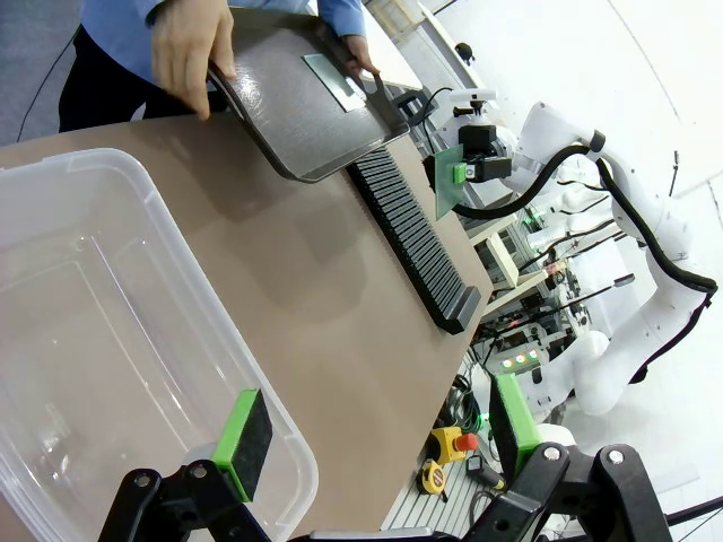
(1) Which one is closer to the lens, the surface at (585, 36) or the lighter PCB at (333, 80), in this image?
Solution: lighter PCB at (333, 80)
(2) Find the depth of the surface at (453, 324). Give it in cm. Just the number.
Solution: 78.2
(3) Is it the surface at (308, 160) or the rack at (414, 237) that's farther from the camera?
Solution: rack at (414, 237)
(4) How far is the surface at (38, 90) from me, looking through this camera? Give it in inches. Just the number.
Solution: 43.5
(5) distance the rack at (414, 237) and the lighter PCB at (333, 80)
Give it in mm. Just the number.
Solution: 347
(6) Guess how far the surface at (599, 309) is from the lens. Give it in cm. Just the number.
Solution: 226.8
